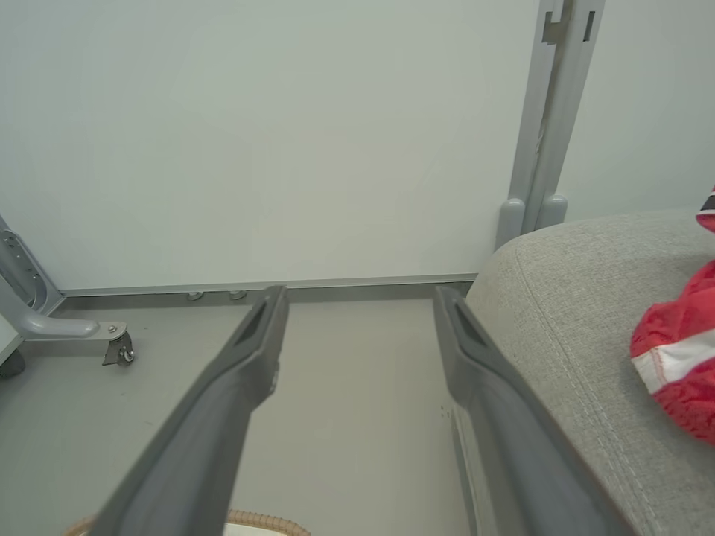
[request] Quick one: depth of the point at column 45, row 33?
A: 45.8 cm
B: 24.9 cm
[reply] A
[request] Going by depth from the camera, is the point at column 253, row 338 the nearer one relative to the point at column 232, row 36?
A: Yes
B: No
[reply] A
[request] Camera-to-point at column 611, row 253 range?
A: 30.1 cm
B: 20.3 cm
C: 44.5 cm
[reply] A
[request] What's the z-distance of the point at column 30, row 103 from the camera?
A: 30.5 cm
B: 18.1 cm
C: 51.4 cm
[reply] C
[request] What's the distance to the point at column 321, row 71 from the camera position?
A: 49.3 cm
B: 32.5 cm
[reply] A
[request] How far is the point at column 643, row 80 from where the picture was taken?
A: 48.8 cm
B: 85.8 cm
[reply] A
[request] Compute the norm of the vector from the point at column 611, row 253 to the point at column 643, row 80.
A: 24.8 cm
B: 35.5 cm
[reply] B
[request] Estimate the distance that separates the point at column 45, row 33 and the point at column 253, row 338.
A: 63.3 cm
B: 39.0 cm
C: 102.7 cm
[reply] A
